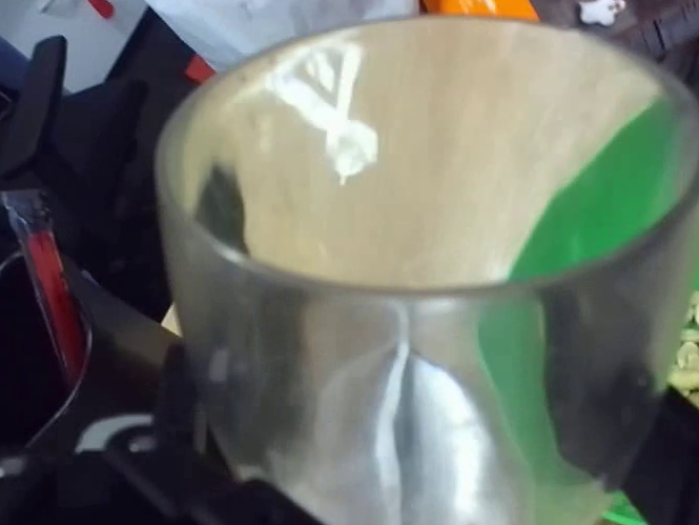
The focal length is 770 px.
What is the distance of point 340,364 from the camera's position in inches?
4.24

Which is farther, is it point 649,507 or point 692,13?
point 692,13

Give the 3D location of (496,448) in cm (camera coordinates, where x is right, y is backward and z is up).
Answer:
(2.1, -11.6, -2.8)

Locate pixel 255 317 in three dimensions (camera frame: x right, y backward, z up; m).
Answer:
(-0.013, -0.109, -0.008)

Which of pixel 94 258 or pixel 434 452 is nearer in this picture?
pixel 434 452

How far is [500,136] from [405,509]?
0.269 feet

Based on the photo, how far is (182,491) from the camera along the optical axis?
0.328 ft

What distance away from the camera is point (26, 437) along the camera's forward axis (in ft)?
1.650

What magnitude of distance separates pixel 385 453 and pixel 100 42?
2227 mm

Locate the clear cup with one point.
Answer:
(322, 375)

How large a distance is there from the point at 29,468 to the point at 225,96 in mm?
81

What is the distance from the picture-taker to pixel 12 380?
1.556 ft

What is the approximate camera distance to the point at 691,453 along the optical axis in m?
0.133

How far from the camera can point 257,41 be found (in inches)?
28.02

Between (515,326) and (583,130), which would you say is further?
(583,130)

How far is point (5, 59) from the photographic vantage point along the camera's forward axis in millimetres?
2086

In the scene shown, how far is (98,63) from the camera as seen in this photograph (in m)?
2.151

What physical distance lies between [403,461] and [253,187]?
2.75 inches
